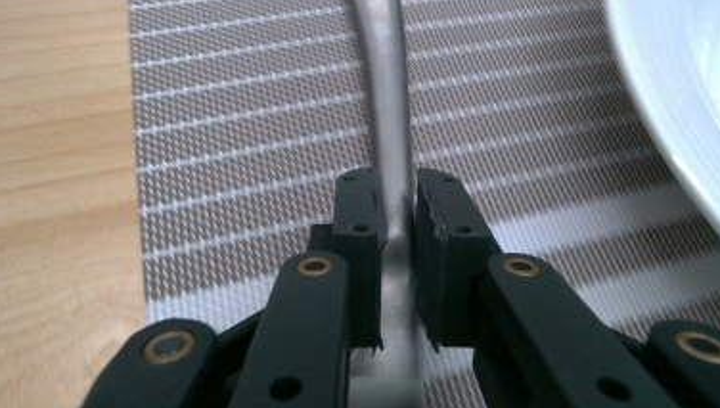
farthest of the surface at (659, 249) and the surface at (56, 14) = surface at (56, 14)
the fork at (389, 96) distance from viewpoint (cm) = 12
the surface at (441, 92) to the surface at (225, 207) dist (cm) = 8
